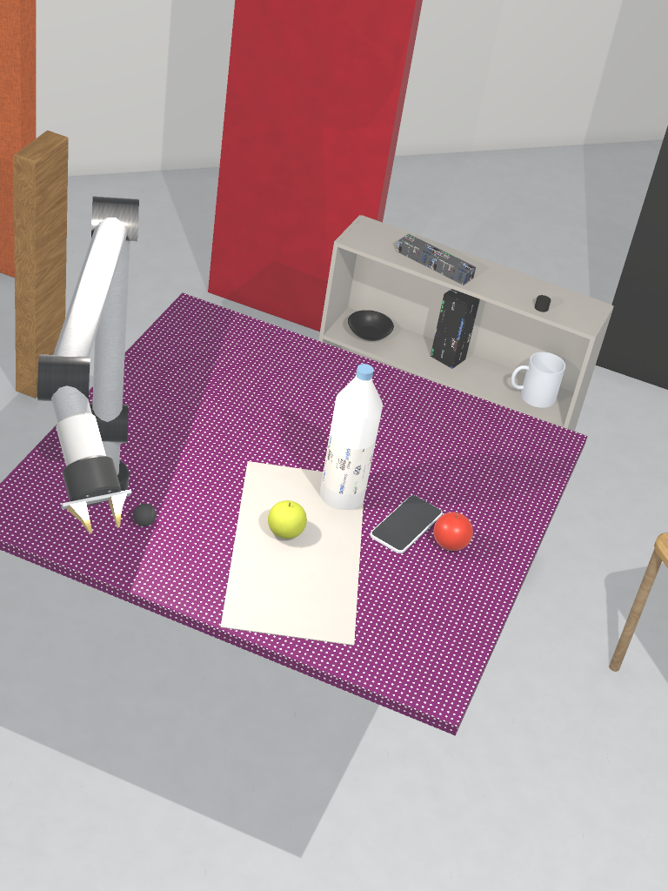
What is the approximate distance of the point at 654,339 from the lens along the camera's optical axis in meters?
4.621

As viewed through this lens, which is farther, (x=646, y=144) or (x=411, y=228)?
(x=646, y=144)

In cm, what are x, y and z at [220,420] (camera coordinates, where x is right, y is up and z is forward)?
(-23.3, 5.1, 293.7)

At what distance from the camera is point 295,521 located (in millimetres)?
2652

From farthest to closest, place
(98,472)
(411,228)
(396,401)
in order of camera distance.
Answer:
(411,228), (396,401), (98,472)

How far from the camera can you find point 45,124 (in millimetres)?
5068

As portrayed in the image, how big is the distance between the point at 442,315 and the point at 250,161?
3.668 feet

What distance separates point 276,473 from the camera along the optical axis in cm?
283.1

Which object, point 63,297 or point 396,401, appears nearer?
point 396,401

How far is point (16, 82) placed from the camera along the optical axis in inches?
167.15

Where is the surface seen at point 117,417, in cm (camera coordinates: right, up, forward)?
(-39.5, 5.2, 261.7)

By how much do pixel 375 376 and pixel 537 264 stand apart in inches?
87.85

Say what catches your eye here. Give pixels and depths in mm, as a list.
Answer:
- phone [406, 524]: 2761 mm

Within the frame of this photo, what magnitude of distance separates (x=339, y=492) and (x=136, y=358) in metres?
0.600

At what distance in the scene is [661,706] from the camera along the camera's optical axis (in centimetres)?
365.0

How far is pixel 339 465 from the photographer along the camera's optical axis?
2709 mm

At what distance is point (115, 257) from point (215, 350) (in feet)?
2.599

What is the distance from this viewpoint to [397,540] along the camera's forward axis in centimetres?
272.2
